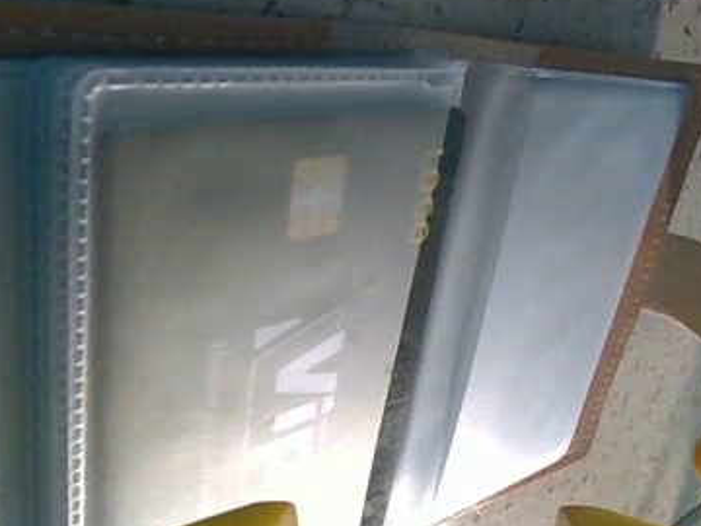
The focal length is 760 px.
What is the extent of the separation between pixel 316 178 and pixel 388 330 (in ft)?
0.107

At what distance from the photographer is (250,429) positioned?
106 millimetres

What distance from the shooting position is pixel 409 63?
100mm

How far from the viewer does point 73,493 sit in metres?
0.092

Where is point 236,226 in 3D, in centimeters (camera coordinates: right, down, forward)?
(-1.3, -0.4, 9.0)

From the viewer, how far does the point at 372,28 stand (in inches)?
4.27

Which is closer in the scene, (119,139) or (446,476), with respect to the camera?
(119,139)

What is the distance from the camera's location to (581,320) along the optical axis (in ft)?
0.508

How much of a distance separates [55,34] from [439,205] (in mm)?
58

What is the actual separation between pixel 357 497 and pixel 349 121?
0.070 metres

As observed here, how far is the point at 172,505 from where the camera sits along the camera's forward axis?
0.103m

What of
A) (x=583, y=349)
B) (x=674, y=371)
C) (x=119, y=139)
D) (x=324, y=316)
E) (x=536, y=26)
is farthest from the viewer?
(x=674, y=371)

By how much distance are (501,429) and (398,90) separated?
0.280ft

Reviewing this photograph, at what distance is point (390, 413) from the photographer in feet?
0.422

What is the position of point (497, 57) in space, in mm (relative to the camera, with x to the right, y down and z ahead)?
(23, -32, 115)

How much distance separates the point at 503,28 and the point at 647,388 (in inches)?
6.64

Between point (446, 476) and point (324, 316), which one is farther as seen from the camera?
point (446, 476)

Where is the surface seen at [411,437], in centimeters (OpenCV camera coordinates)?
(1.1, 3.1, 13.6)

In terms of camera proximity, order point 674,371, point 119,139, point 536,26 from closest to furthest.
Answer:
point 119,139
point 536,26
point 674,371

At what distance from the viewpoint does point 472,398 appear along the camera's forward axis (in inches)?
5.65

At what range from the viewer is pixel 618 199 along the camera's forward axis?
14.4 cm

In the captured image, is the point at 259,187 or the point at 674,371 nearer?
the point at 259,187

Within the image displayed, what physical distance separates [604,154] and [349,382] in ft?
0.207
